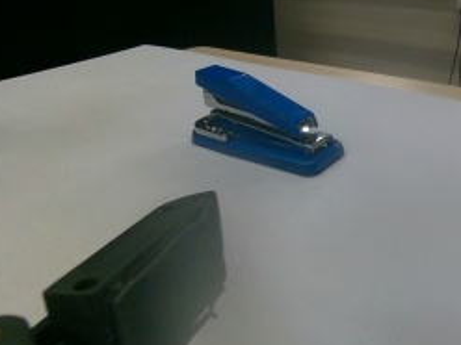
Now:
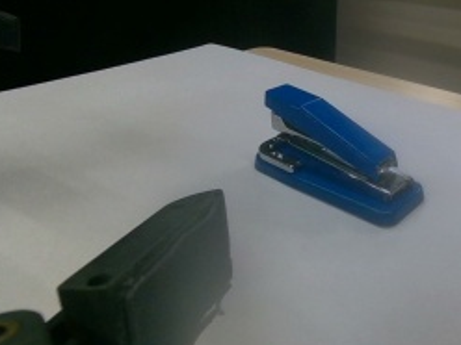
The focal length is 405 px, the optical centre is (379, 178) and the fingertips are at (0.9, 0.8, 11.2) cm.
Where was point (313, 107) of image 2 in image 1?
[240, 81]
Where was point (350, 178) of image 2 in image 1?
[277, 140]
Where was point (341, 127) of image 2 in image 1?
[265, 96]
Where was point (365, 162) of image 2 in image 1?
[287, 122]
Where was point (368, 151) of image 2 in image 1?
[289, 113]
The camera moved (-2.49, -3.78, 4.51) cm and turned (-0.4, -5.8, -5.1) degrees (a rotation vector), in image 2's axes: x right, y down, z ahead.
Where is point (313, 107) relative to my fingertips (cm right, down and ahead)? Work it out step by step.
In image 1: (240, 81)
Lens distortion: small
Corrected for the turn = (240, 81) rotated by (0.4, 5.8, 5.1) degrees = (293, 71)
Parallax in y = 71 - 107 = -36 px
Pixels from centre = 71 - 178 = -107 px
Depth = (focal length · move down - pixels from centre · move ahead) / parallax = (405 · (-3.78) - (-107) · 4.51) / (-36) = (-1530.9 - (-482.57)) / (-36) = -1048.33 / (-36) = 29.1 cm
Right of the camera = (x - centre x) · depth / focal length = (313 - 379) · 29.1 / 405 = -4.7 cm
Down from the camera = (y - centre y) · depth / focal length = (107 - 178) · 29.1 / 405 = -5.1 cm
Offset = (right, down, depth) - fingertips = (-4.7, -5.1, 29.1) - (0.9, 0.8, 11.2) = (-5.6, -5.9, 17.9) cm
Is that point where the fingertips would close? no
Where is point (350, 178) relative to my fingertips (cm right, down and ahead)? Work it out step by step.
In image 1: (277, 140)
Lens distortion: small
Corrected for the turn = (277, 140) rotated by (0.4, 5.8, 5.1) degrees = (323, 131)
Parallax in y = 131 - 178 = -47 px
Pixels from centre = 131 - 178 = -47 px
Depth = (focal length · move down - pixels from centre · move ahead) / parallax = (405 · (-3.78) - (-47) · 4.51) / (-47) = (-1530.9 - (-211.97)) / (-47) = -1318.93 / (-47) = 28.1 cm
Right of the camera = (x - centre x) · depth / focal length = (350 - 379) · 28.1 / 405 = -2.0 cm
Down from the camera = (y - centre y) · depth / focal length = (178 - 178) · 28.1 / 405 = 0.0 cm
Offset = (right, down, depth) - fingertips = (-2.0, 0.0, 28.1) - (0.9, 0.8, 11.2) = (-2.9, -0.8, 16.9) cm
Is that point where the fingertips would close? no
